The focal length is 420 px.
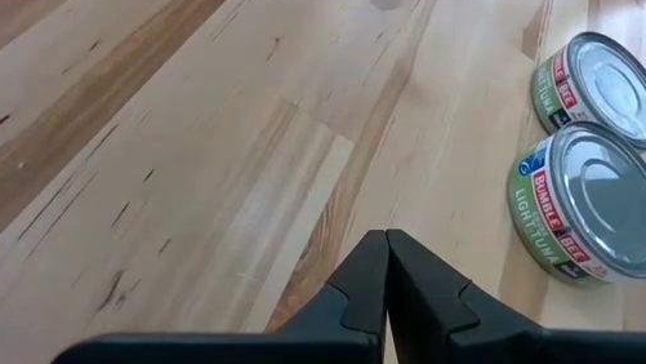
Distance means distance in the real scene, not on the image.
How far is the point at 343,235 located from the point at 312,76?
0.08 m

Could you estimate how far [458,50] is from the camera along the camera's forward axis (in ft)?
0.80

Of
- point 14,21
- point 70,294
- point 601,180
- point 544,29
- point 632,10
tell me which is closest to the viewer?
point 70,294

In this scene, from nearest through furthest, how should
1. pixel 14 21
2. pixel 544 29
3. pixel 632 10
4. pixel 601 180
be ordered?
pixel 14 21 → pixel 601 180 → pixel 544 29 → pixel 632 10

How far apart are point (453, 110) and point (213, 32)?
127 millimetres

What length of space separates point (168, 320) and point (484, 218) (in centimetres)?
14.5

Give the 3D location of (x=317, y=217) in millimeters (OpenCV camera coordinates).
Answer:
(-2, 14, 168)

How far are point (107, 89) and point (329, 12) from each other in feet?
0.38

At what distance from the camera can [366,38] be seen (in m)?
0.22

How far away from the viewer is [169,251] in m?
0.14

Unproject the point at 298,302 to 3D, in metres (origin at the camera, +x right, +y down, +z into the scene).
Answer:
(-0.009, 0.043, 0.152)

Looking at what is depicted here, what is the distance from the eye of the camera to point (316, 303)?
0.07 metres

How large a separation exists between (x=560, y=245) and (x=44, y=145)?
0.694 ft

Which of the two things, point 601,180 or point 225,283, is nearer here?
point 225,283

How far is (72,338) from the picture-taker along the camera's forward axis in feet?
0.41

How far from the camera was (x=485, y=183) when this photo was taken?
0.21 meters

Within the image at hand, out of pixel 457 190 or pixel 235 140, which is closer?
pixel 235 140

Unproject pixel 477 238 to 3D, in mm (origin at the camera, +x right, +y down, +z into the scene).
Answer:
(73, 27, 193)

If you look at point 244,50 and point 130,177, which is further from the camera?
point 244,50

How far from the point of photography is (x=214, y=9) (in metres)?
0.19

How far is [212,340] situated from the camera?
3.6 centimetres

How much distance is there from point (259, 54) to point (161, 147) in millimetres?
63

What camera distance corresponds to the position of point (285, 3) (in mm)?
207
